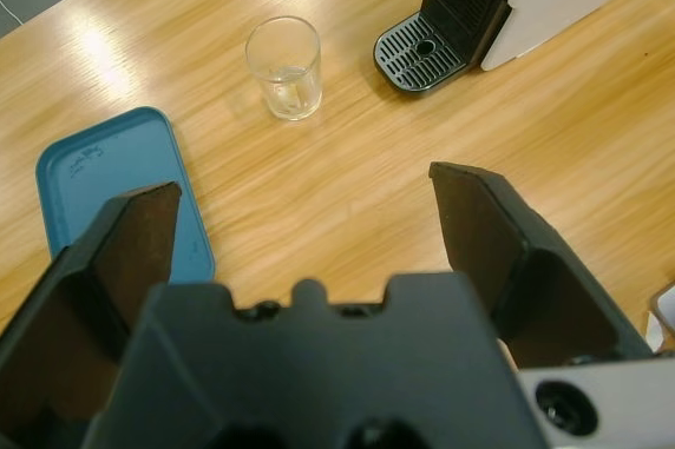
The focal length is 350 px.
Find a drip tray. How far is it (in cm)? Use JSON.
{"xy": [413, 55], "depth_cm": 37.8}
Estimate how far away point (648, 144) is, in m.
0.351
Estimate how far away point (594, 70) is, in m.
0.375
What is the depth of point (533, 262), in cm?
7.5
